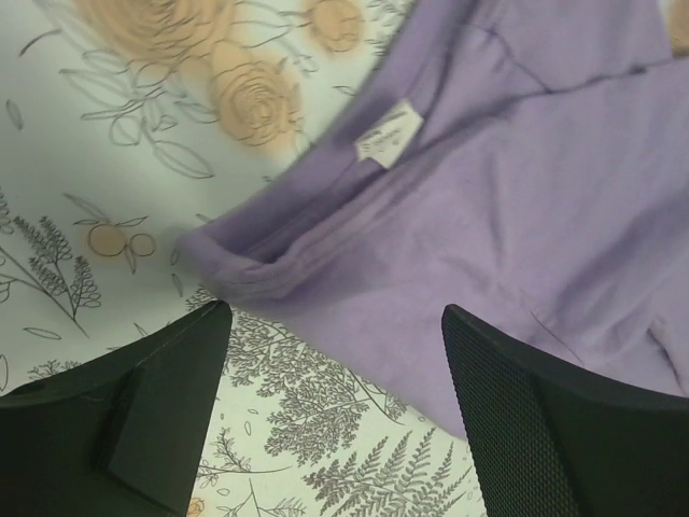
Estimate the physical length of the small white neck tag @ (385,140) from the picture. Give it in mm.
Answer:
~27 millimetres
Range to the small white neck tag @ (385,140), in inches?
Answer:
~6.7 inches
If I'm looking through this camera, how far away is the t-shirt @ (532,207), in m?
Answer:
~0.211 metres
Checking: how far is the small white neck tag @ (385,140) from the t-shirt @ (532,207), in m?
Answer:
~0.091 metres
